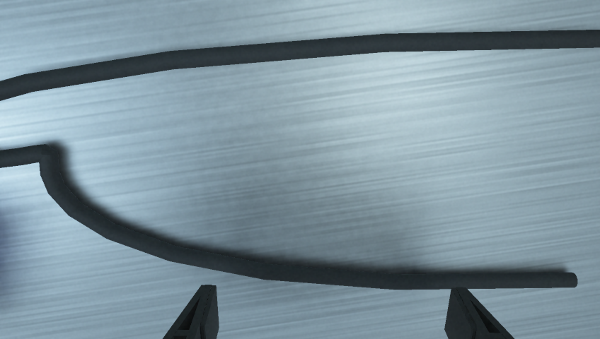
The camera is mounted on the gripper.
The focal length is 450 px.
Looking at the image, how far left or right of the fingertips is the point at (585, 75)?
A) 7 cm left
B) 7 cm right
B
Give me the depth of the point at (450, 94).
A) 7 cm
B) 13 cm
B
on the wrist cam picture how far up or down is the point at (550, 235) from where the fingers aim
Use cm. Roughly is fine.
1 cm up.
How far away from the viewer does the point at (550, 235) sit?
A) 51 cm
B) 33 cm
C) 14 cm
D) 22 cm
C
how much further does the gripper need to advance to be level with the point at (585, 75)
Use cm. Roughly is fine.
3 cm.
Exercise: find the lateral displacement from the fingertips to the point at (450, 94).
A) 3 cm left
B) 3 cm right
B
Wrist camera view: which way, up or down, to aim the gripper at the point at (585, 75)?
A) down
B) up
B
